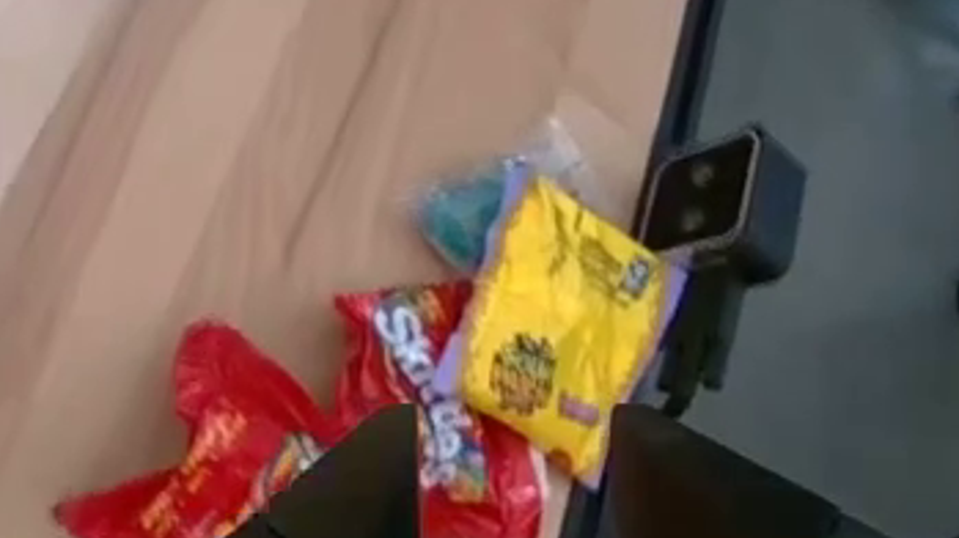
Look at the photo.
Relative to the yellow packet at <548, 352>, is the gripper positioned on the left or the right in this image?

left

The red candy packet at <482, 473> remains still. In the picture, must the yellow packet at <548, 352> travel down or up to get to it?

down

